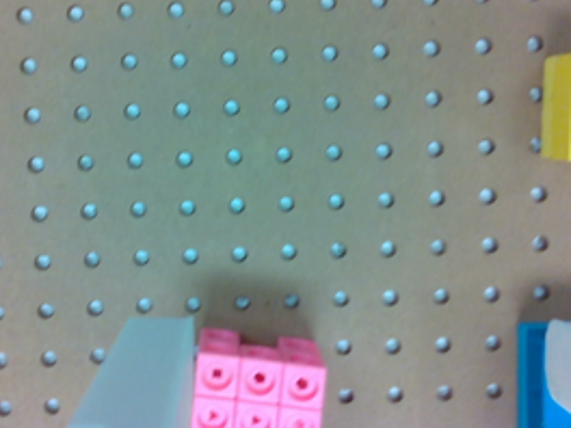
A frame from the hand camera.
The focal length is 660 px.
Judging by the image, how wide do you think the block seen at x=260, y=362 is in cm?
1.9 cm

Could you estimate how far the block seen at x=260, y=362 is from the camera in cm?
30.3 cm

